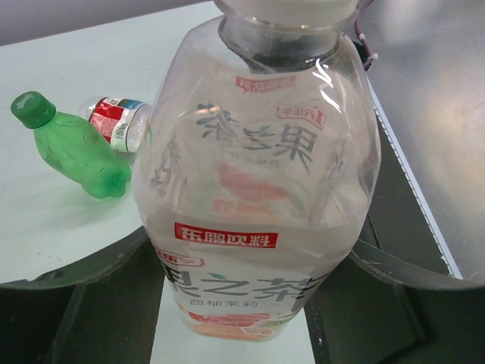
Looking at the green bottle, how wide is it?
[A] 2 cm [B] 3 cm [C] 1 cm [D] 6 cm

[D]

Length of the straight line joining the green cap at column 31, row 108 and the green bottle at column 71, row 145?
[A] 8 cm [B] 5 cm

[B]

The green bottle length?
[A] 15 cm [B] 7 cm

[A]

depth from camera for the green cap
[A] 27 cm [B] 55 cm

[A]

